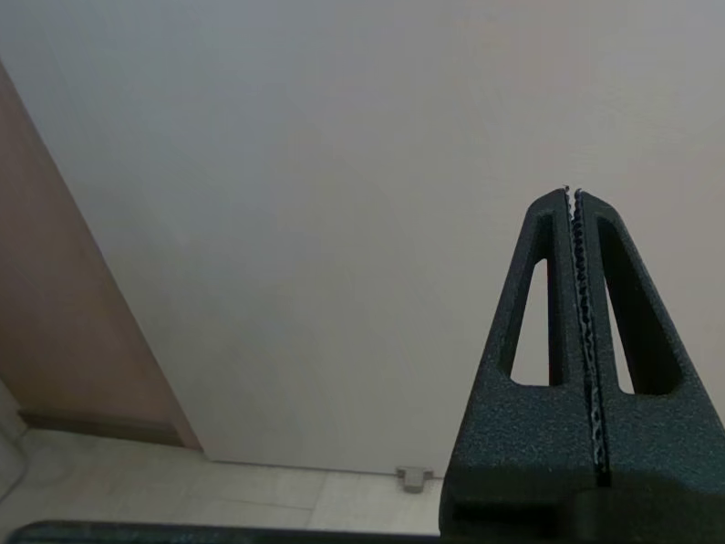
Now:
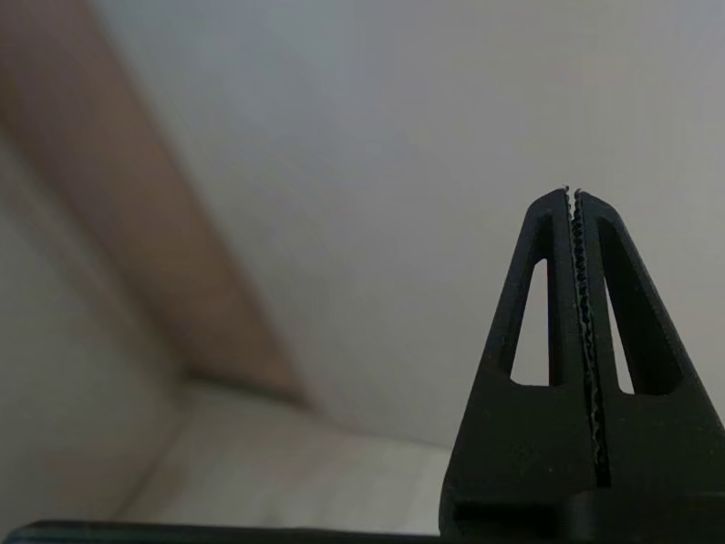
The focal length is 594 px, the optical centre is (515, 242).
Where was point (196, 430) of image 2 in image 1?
[38, 483]
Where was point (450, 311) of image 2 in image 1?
[347, 287]
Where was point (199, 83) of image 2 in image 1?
[55, 5]
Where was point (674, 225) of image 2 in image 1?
[580, 154]
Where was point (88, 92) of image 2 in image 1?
out of view
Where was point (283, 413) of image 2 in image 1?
[152, 453]
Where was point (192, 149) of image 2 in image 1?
[46, 93]
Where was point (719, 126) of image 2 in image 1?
[618, 30]
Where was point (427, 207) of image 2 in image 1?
[319, 151]
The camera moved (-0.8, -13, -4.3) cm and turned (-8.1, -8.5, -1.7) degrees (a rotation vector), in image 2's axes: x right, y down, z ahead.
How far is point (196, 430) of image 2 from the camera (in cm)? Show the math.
Match in image 1: (38, 483)
Lens distortion: small
With the camera's turn undone = (38, 483) rotated by (8.1, 8.5, 1.7) degrees = (179, 361)
Parallax in y = 361 - 430 = -69 px
Pixels from centre = 361 - 242 = 119 px
Depth = (focal length · move down - pixels from centre · move ahead) / parallax = (594 · (-13) - 119 · (-4.3)) / (-69) = (-7722 - (-511.7)) / (-69) = -7210.3 / (-69) = 104.5 cm
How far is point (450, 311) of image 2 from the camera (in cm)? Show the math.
Match in image 1: (347, 287)
Lens distortion: small
With the camera's turn undone = (347, 287) rotated by (8.1, 8.5, 1.7) degrees = (439, 199)
Parallax in y = 199 - 311 = -112 px
Pixels from centre = 199 - 242 = -43 px
Depth = (focal length · move down - pixels from centre · move ahead) / parallax = (594 · (-13) - (-43) · (-4.3)) / (-112) = (-7722 - 184.9) / (-112) = -7906.9 / (-112) = 70.6 cm
